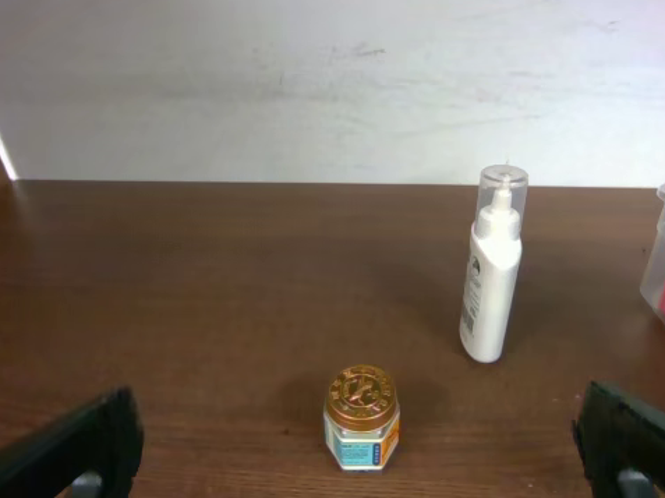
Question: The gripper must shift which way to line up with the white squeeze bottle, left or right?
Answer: right

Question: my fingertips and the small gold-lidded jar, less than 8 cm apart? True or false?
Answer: false

